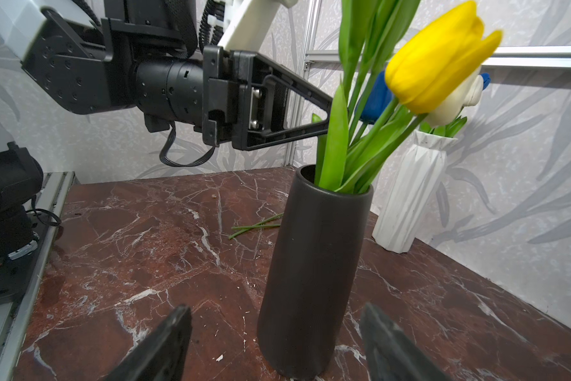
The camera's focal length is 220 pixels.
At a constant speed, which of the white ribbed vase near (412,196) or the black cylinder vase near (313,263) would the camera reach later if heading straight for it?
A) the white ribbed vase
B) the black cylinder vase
A)
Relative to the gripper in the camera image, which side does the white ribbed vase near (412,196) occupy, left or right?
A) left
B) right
B)
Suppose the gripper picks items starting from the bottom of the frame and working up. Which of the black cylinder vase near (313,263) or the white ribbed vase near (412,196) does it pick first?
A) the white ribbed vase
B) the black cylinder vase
B)
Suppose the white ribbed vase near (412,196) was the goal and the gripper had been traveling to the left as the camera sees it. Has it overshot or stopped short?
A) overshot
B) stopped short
A)
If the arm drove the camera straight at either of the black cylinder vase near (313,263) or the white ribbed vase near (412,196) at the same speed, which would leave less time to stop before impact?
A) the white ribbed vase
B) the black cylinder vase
B)
